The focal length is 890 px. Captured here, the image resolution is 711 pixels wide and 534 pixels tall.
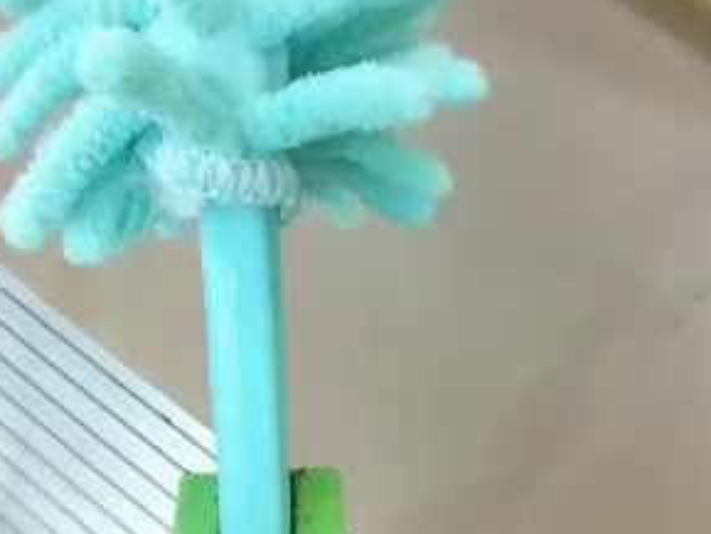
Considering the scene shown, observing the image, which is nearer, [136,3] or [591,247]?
[136,3]

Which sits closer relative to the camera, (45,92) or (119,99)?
(119,99)

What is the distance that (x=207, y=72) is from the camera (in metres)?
0.11

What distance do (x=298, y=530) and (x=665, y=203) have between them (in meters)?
0.51

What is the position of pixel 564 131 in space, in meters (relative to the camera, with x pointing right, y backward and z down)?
(0.144, -0.595, -0.092)

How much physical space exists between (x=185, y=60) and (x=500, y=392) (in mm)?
527

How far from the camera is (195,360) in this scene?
2.150 feet

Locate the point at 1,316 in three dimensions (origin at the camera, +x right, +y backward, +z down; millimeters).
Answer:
(-352, -842, 49)

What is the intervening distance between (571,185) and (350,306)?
176mm

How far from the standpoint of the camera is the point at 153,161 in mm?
120

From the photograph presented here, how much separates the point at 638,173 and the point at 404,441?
0.812 feet

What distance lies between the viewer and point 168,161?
11.6 centimetres

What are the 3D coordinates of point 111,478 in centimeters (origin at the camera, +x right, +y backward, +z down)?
(-23.4, -82.9, 20.7)

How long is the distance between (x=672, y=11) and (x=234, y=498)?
0.55 meters

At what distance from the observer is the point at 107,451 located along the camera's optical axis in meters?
0.83

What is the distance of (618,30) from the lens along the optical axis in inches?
22.95

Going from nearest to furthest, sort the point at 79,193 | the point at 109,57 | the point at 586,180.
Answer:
the point at 109,57
the point at 79,193
the point at 586,180

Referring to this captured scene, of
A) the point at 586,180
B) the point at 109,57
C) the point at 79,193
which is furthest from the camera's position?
the point at 586,180

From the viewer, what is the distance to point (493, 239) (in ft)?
2.00

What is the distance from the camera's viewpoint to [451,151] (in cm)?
61.1

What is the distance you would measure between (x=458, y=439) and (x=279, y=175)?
1.721ft

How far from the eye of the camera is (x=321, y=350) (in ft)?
2.09

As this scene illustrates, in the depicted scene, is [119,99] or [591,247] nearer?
[119,99]
